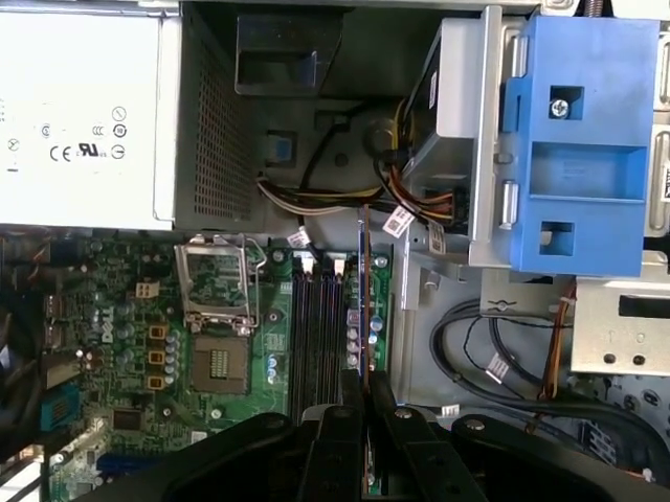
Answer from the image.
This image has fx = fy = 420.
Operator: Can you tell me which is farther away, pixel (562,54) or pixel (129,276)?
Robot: pixel (129,276)
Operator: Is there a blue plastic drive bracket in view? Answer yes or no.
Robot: yes
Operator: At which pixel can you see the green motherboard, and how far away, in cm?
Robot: (127,346), 29.8 centimeters
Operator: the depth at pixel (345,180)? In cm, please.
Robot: 29.3
